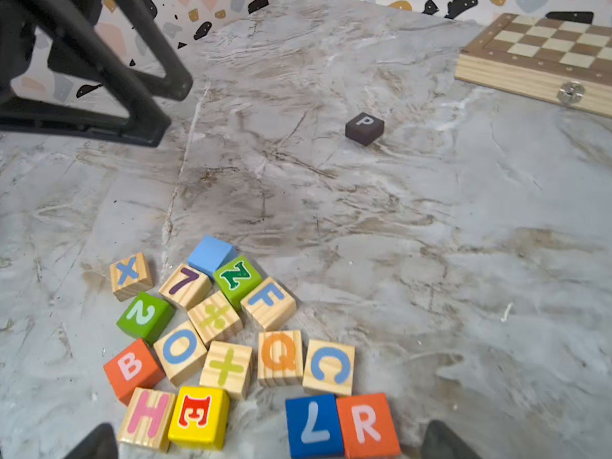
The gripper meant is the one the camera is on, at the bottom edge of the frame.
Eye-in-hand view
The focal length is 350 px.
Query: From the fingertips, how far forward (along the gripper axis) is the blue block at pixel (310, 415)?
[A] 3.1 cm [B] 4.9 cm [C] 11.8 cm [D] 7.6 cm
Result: [D]
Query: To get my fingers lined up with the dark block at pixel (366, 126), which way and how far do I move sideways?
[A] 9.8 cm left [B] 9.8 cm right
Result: [B]
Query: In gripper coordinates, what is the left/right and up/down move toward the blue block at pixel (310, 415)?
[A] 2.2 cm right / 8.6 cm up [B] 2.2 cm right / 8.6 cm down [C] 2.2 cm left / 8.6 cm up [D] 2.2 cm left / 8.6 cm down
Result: [B]
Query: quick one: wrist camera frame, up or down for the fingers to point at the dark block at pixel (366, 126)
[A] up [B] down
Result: [A]
